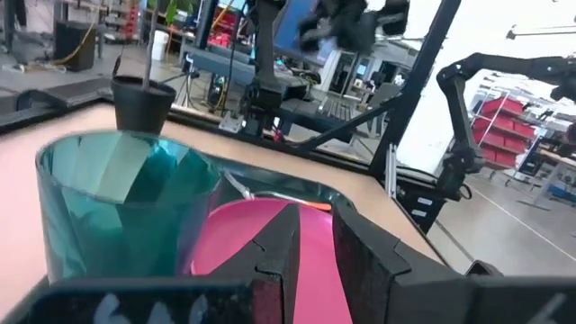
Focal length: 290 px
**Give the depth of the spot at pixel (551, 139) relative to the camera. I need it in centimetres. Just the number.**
460.1

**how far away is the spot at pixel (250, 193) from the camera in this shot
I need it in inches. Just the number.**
20.5

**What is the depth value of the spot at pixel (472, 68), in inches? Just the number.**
37.2

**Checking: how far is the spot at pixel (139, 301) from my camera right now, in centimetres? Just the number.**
3.6

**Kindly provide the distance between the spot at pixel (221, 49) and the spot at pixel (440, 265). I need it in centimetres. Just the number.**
151.4

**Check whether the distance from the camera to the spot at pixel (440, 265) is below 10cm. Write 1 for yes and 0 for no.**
1

